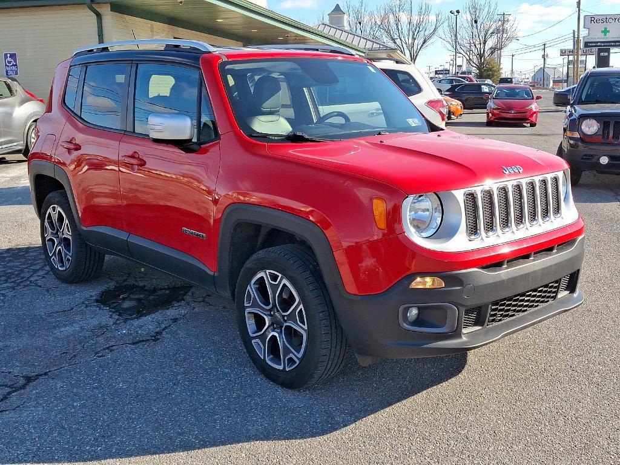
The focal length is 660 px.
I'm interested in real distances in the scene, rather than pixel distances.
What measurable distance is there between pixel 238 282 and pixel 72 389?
3.60ft

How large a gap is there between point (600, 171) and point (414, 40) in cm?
6838

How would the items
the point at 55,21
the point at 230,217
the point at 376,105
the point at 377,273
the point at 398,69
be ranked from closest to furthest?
the point at 377,273 → the point at 230,217 → the point at 376,105 → the point at 398,69 → the point at 55,21

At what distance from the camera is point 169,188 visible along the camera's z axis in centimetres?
418

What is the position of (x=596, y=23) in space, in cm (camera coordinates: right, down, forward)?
(3307, -2413, 7606)

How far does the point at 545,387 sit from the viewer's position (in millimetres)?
3643

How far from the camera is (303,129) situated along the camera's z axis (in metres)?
4.09

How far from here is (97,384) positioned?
3.76 meters

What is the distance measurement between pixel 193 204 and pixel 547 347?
7.84 ft

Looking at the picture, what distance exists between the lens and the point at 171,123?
384cm

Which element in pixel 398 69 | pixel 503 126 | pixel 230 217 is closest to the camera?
pixel 230 217

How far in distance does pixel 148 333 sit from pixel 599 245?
465 centimetres

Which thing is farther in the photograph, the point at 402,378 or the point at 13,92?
the point at 13,92

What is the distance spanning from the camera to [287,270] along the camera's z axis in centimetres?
344

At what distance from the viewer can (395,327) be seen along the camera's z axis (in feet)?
10.3

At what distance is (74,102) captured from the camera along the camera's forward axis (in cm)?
534

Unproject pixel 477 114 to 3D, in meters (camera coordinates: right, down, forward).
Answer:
(8.20, -5.77, 32.31)

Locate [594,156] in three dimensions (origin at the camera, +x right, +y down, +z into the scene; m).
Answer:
(4.07, -1.08, 9.41)

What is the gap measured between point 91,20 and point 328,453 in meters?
18.1

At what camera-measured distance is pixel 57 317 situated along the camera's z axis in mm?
4844

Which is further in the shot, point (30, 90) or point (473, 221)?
point (30, 90)

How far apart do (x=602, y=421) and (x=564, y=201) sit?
50.2 inches
